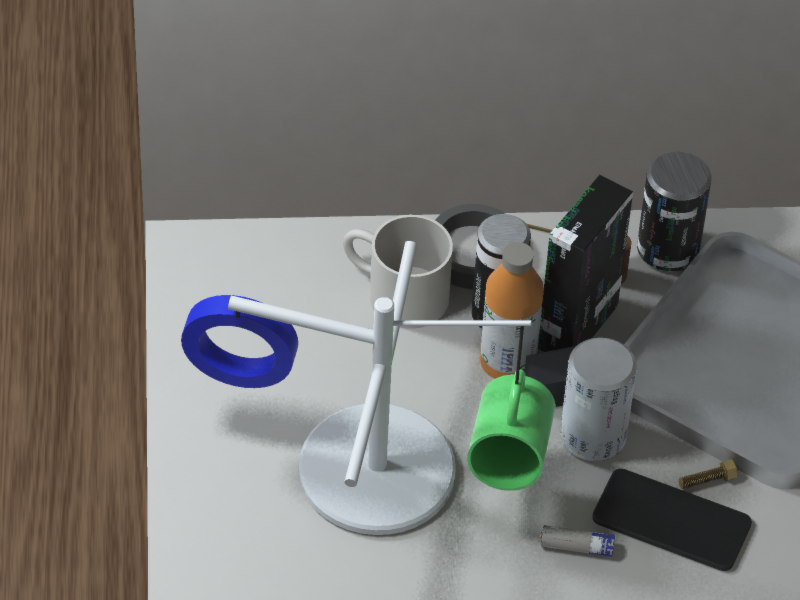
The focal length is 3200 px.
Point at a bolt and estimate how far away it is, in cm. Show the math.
Position in the image: (710, 475)
Opposite edges: (679, 484), (736, 468)
Span in the image = √((736 − 679)² + (484 − 468)²) = 59 px
Actual span ≈ 5.9 cm
Depth = focal length × actual span ÷ span in the image = 3200 × 5.9 ÷ 59 = 320.0 cm
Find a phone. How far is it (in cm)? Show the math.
Position in the image: (672, 519)
Opposite edges: (602, 493), (741, 544)
Span in the image = √((741 − 602)² + (544 − 493)²) = 148 px
Actual span ≈ 14.5 cm
Depth = focal length × actual span ÷ span in the image = 3200 × 14.5 ÷ 148 = 313.5 cm
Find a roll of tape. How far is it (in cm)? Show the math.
Position in the image: (232, 363)
Opposite edges: (185, 323), (294, 359)
Span in the image = √((294 − 185)² + (359 − 323)²) = 115 px
Actual span ≈ 10.9 cm
Depth = focal length × actual span ÷ span in the image = 3200 × 10.9 ÷ 115 = 303.3 cm
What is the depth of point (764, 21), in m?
3.564
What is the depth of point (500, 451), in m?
3.083
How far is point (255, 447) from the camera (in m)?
3.170
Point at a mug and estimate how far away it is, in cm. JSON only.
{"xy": [426, 268], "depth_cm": 331.4}
